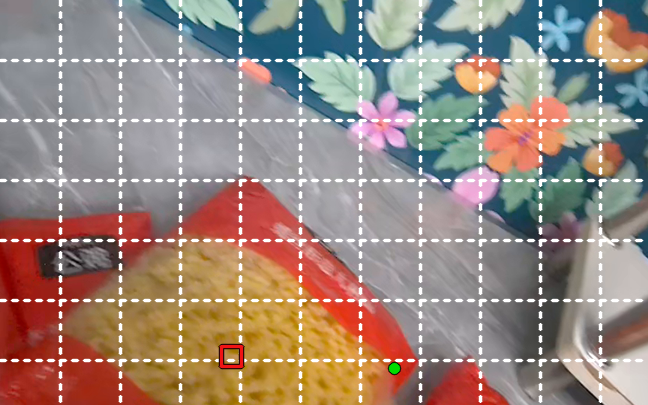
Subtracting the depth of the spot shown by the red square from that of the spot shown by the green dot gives 2.6 inches.
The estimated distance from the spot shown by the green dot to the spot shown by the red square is 4.3 inches.
